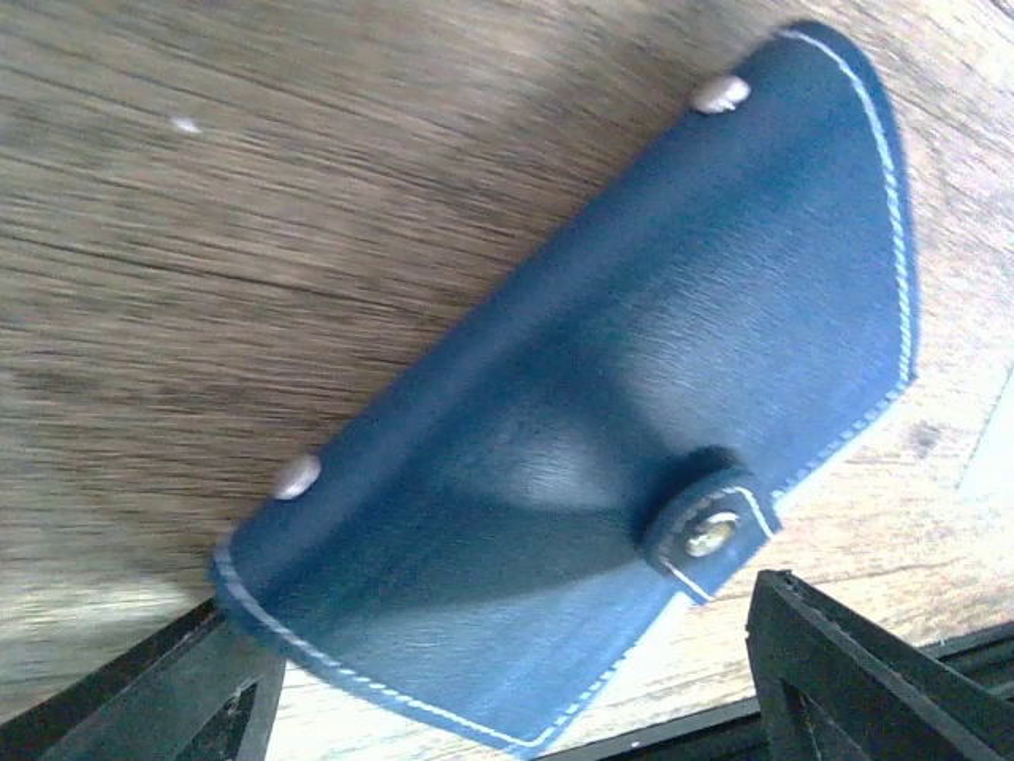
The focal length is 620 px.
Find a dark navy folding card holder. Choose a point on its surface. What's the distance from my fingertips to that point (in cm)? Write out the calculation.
Where the fingertips would meet: pixel (517, 612), depth ≈ 9.5 cm
Dark navy folding card holder: pixel (590, 455), depth ≈ 8.5 cm
Forward = object depth - fingertip depth = 8.5 - 9.5 = -1.0 cm
Right of the fingertips ≈ 1.0 cm
Down from the fingertips ≈ -2.5 cm
Straight-line distance = sqrt(forward^2 + right^2 + down^2) = sqrt((-1.0)^2 + 1.0^2 + (-2.5)^2) = 2.9 cm
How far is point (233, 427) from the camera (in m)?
0.08
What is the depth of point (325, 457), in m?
0.08
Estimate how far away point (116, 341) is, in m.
0.07
